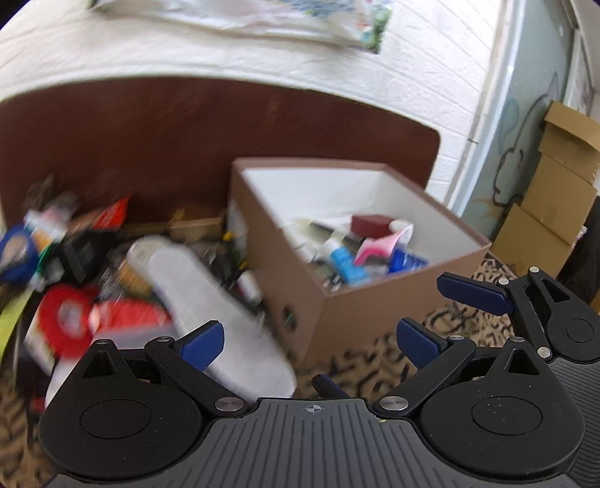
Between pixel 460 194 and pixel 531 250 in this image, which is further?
pixel 531 250

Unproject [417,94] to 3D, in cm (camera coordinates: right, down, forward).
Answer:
(24.9, -32.6, 50.8)

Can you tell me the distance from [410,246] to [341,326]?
0.974ft

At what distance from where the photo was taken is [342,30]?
322mm

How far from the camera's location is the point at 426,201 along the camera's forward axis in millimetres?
437

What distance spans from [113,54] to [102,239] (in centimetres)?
24.5

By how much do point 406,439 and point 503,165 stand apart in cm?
111.5

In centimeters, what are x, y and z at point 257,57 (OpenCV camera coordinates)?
(-6.5, -27.5, 34.4)

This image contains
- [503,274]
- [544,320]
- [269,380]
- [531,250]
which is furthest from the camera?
[531,250]

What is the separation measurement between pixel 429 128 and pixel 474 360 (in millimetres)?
571

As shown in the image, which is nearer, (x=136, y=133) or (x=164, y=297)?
(x=164, y=297)

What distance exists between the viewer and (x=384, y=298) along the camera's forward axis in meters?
0.25

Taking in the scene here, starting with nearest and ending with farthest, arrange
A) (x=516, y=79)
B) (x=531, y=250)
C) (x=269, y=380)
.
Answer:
(x=269, y=380)
(x=516, y=79)
(x=531, y=250)

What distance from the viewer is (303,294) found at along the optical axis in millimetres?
234

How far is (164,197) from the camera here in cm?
37.5

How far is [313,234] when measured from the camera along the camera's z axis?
17.69 inches

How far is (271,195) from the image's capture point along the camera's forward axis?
1.422 ft

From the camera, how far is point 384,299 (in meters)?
0.25

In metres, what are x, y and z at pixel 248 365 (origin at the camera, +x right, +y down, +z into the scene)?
(-0.050, 0.115, 0.246)

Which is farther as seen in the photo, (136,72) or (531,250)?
(531,250)

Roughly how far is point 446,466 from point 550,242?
1299 mm

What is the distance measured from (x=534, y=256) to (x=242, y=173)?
4.037ft

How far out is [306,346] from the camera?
0.24 m
